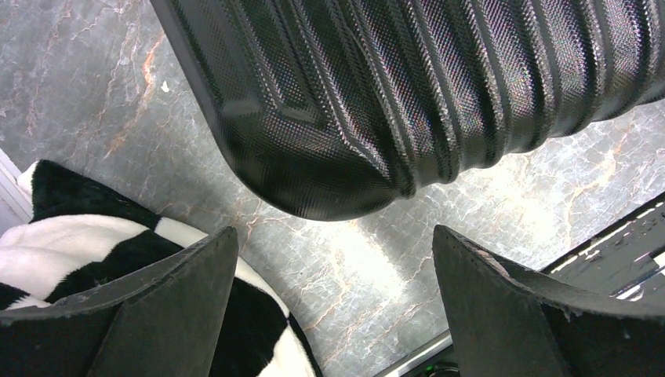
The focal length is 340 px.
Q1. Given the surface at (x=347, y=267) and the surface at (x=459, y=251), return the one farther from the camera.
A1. the surface at (x=347, y=267)

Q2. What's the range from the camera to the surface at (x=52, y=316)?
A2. 5.5cm

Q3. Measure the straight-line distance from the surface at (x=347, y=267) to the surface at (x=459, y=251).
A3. 25.6cm

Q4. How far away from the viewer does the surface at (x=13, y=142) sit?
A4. 35.6cm

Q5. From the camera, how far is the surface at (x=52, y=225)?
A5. 29.0cm

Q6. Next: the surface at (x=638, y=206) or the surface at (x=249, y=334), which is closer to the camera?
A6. the surface at (x=249, y=334)

